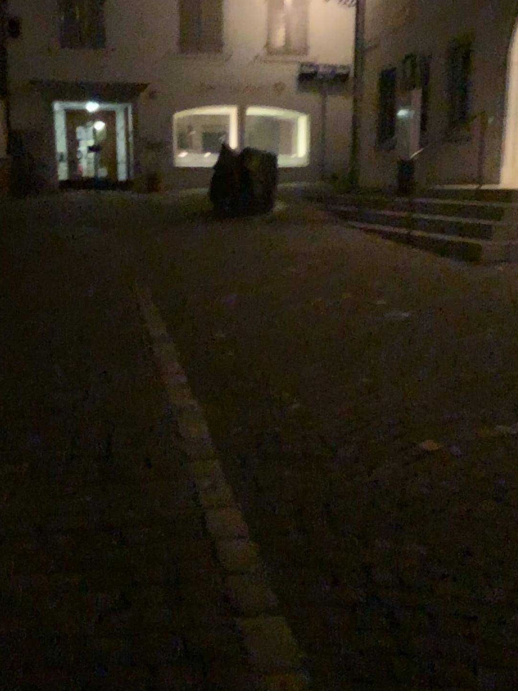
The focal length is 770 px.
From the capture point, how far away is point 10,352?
451cm

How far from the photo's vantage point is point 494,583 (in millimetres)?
2371

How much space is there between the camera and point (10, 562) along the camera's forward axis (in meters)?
2.35

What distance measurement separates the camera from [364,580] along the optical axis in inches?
94.0

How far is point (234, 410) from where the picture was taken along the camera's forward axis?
12.5ft

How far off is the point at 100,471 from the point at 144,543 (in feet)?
1.96

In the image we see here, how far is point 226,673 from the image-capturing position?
6.43 ft

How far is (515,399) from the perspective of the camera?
3.93 metres

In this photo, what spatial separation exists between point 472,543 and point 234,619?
893 mm

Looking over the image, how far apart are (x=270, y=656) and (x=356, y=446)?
4.77ft

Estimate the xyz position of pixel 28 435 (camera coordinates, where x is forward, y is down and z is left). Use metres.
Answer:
(3.35, 0.39, 1.00)

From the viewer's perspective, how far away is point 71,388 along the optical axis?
3958 mm

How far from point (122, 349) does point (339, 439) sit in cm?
176

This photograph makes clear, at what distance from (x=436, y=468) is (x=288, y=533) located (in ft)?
2.70

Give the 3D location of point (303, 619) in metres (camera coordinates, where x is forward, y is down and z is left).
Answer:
(2.18, 0.76, -0.12)

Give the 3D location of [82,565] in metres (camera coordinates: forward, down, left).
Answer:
(2.37, 0.67, 0.54)

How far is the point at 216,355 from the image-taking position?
15.2 ft
